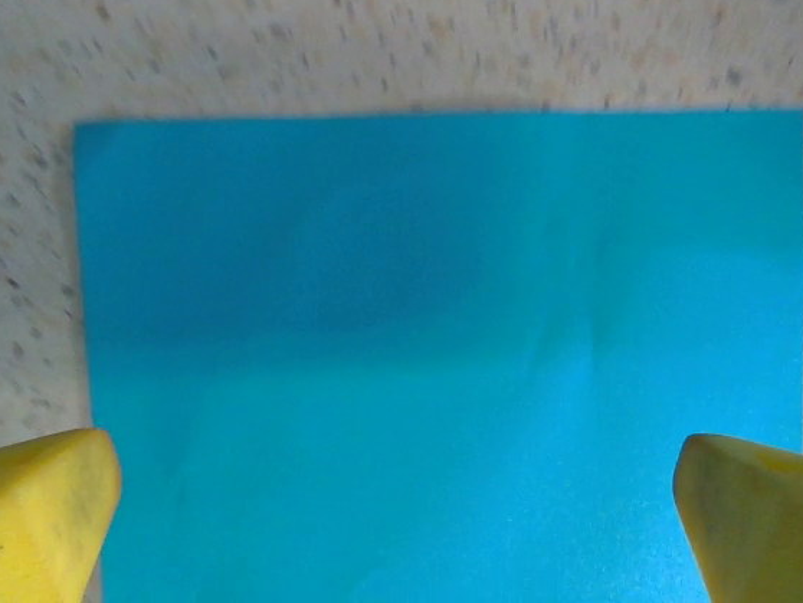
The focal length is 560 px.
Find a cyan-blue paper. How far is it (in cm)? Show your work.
Pixel: (409, 357)
Opposite edges: (89, 361), (800, 356)
Size in the image = √((800 - 89)² + (361 - 356)²) = 711 px
True size ≈ 19.4 cm
Depth = focal length × true size / size in the image = 560 × 19.4 / 711 = 15.3 cm
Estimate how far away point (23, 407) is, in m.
0.140
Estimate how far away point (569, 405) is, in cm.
15.3
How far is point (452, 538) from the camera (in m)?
0.151
